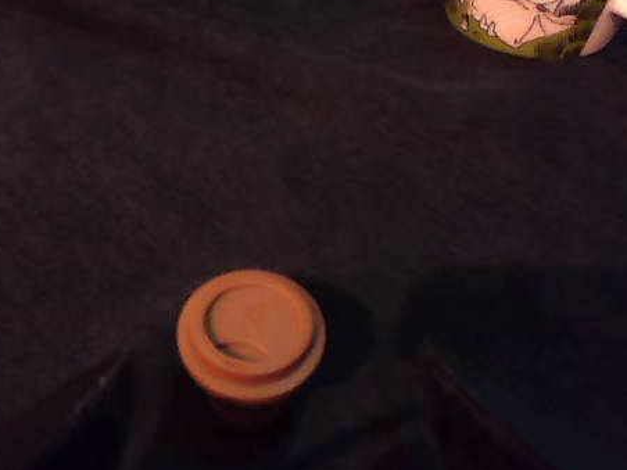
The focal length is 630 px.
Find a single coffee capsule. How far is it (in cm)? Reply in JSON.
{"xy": [248, 338], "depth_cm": 12.0}
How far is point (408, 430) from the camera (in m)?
0.148
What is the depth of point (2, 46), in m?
0.257
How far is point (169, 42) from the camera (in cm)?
25.7
